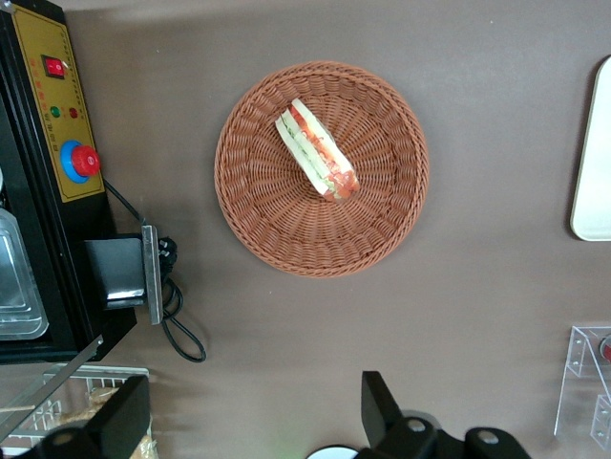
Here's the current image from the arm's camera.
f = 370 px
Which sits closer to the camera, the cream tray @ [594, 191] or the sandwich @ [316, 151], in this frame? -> sandwich
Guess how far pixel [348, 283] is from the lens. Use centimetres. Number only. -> 60.6
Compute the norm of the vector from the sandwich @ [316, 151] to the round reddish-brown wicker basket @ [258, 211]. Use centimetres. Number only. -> 15.5
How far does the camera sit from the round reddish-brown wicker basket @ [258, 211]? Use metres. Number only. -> 0.563
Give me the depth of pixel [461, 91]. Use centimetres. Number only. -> 51.9
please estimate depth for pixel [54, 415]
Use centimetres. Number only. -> 70.5
